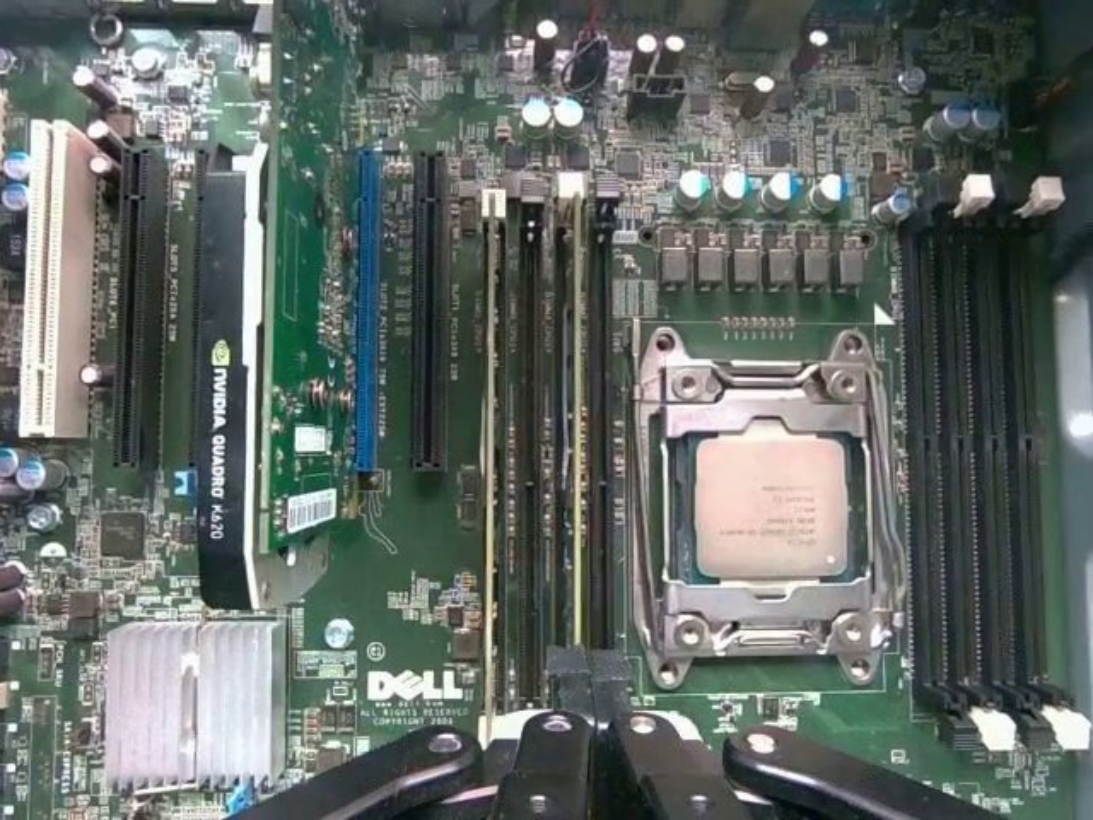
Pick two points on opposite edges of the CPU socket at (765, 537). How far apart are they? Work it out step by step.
Real size ≈ 8.3 cm
Edge pixels: (763, 361), (768, 655)
Apparent size = √((768 − 763)² + (655 − 361)²) = 294 px
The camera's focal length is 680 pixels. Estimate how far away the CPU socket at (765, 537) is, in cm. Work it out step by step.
Depth = focal length × real size ÷ apparent size = 680 × 8.3 ÷ 294 = 19.2 cm
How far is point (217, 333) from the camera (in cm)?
12.4
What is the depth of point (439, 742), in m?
0.103
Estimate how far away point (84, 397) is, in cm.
18.6
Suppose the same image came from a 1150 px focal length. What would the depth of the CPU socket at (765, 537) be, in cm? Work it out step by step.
Depth = focal length × real size ÷ apparent size = 1150 × 8.3 ÷ 294 = 32.5 cm
